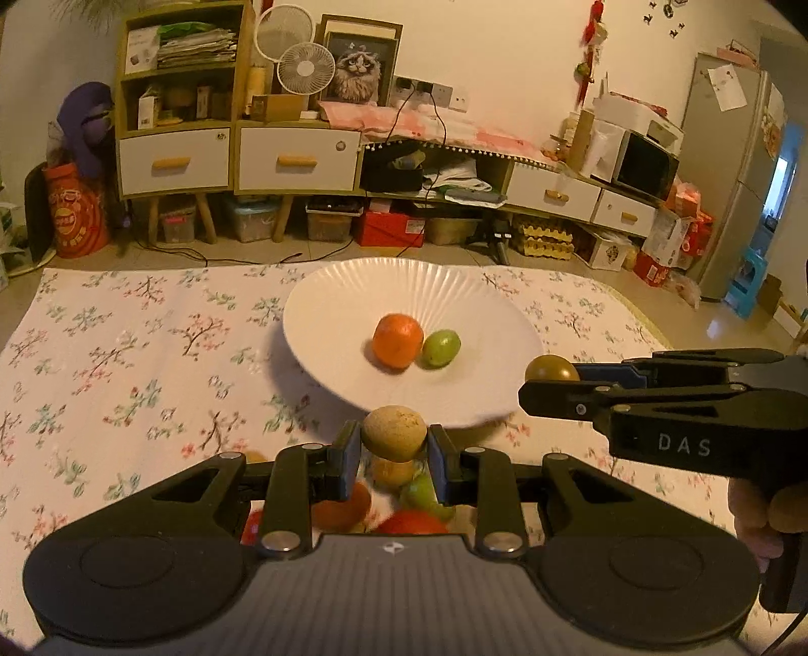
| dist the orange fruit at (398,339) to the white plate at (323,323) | 6.2 cm |
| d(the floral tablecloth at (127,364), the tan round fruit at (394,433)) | 24.4 cm |
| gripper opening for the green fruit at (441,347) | 3.6 cm |
